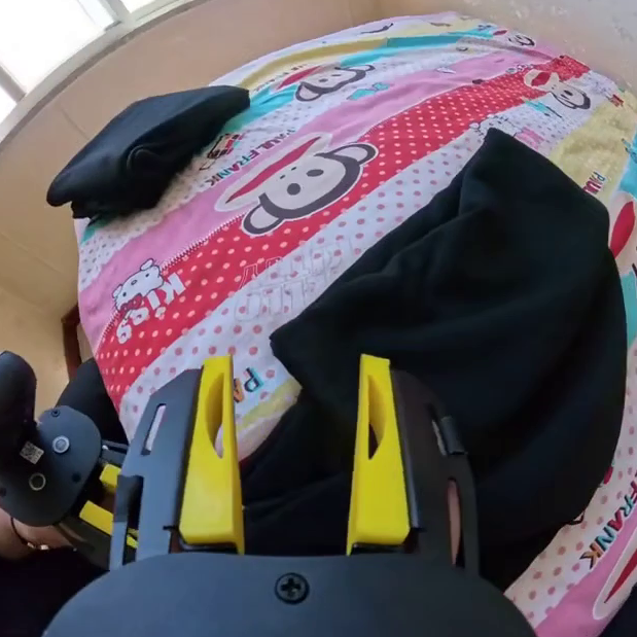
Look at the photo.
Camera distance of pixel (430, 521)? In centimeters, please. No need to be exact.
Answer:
6 cm
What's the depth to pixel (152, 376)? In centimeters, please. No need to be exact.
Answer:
27 cm
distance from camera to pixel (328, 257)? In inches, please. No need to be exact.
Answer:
12 in
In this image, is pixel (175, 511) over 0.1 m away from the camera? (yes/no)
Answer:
no
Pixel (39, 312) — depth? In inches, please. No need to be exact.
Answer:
44 in
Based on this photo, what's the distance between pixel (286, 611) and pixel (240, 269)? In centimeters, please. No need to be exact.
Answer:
32 cm
